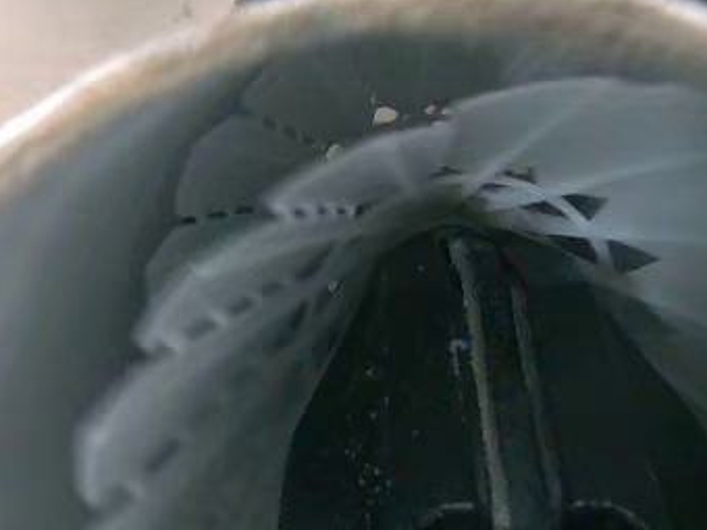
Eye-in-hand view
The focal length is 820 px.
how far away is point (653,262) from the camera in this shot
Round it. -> Maybe 8 cm.
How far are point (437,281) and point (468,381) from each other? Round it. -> It's about 1 cm.
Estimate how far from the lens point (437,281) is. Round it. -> Roughly 7 cm from the viewpoint.
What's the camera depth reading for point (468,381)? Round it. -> About 6 cm.
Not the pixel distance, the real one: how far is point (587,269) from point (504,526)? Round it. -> Around 3 cm.
